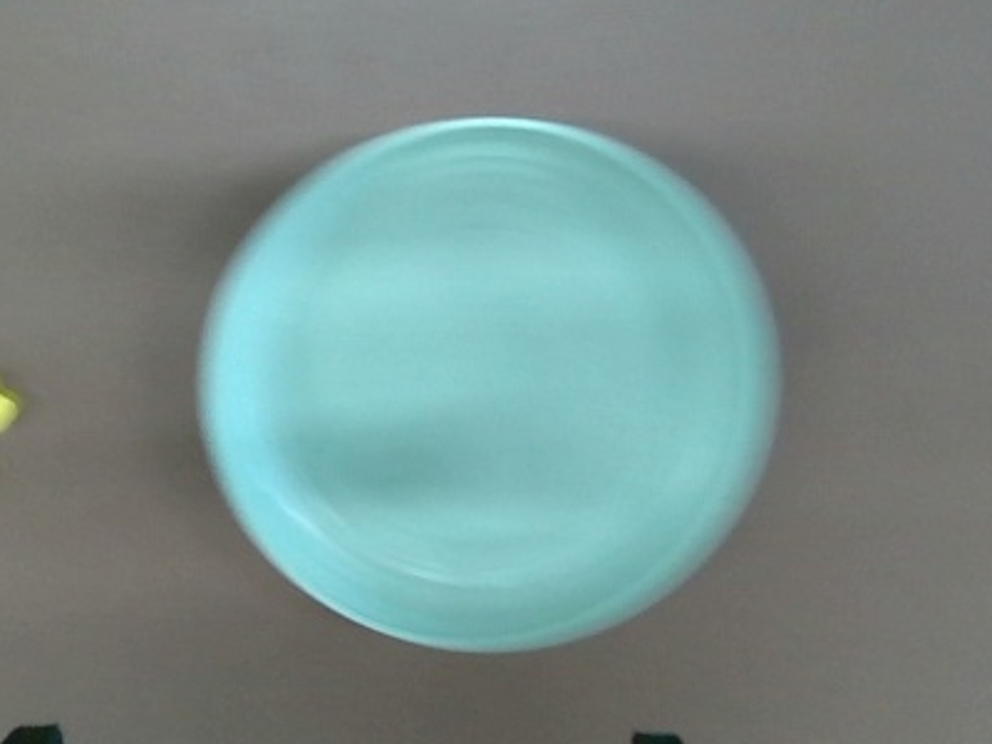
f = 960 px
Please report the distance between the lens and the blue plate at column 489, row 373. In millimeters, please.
359 millimeters.

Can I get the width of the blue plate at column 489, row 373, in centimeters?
20.2 centimeters.

